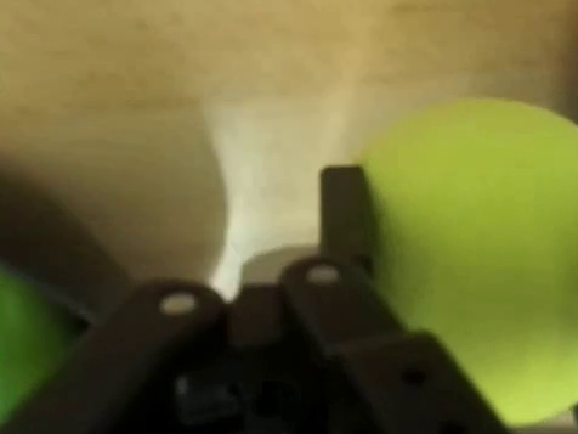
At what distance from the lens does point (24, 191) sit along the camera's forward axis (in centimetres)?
24.3

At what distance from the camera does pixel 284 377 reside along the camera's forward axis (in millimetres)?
119

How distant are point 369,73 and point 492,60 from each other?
3.2cm

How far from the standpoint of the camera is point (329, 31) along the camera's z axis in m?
0.22

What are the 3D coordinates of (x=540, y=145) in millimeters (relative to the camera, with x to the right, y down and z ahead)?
(44, -13, 153)

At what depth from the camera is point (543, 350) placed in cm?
14.7

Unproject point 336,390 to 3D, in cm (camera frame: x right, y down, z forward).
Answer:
(0.5, 1.9, 9.9)

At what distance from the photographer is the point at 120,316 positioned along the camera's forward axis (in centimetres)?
11.6

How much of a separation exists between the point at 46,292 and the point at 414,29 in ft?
0.36

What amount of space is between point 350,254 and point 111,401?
4.6 cm

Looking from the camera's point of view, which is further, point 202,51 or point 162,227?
point 162,227

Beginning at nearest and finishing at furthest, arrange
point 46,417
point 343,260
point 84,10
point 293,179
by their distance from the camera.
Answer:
point 46,417
point 343,260
point 84,10
point 293,179

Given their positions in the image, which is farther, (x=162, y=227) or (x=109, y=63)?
(x=162, y=227)

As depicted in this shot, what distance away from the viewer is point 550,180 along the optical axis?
149 mm

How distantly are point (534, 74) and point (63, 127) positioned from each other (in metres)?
0.12

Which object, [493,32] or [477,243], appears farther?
[493,32]

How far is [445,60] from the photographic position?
0.23 meters

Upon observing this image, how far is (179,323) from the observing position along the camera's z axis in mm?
115

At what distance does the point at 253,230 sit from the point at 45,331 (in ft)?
0.20

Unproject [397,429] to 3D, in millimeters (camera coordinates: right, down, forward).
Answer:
(10, 20, 84)

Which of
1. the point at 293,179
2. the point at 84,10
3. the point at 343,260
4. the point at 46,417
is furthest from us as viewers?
the point at 293,179

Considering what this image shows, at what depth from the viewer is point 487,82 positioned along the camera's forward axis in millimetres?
230
